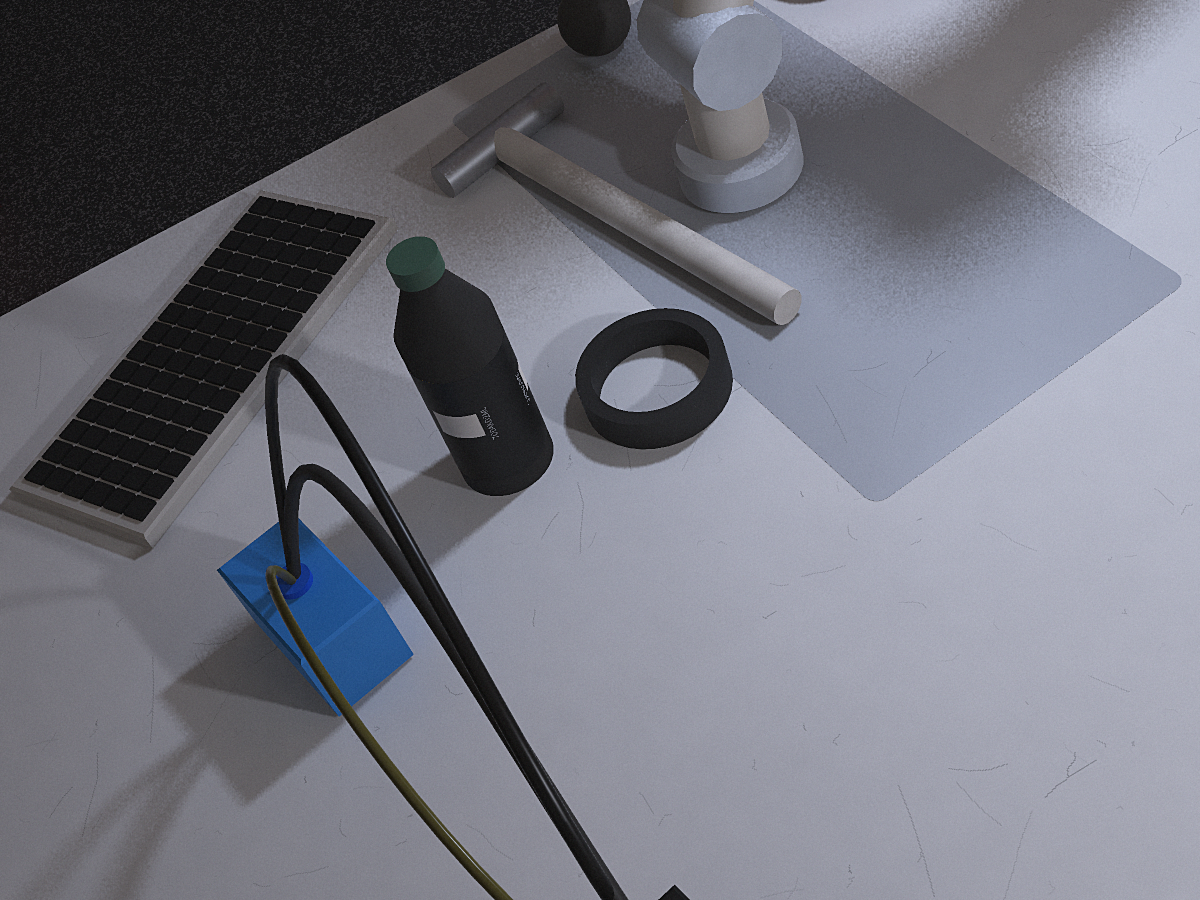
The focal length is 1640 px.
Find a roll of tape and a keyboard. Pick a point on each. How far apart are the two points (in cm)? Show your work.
Roll of tape: at (672, 416), depth ≈ 99.2 cm
Keyboard: at (202, 366), depth ≈ 114.0 cm
Difference in the image plane ≈ 32.1 cm
Depth difference = 114.0 − 99.2 = 14.8 cm
Straight-line distance = √(difference in the image plane² + depth difference²) = √(32.1² + 14.8²) = 35.3 cm
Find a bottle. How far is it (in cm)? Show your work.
Pixel: (467, 373)
Edge pixels: (417, 387), (509, 342)
Apparent span = √((509 − 417)² + (387 − 342)²) = 102 px
Actual span ≈ 5.9 cm
Distance = focal length × actual span / apparent span = 1640 × 5.9 / 102 = 94.9 cm
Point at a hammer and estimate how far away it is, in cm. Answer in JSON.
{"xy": [608, 203], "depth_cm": 112.9}
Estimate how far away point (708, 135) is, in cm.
109.6
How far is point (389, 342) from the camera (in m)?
1.132
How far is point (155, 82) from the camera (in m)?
3.035
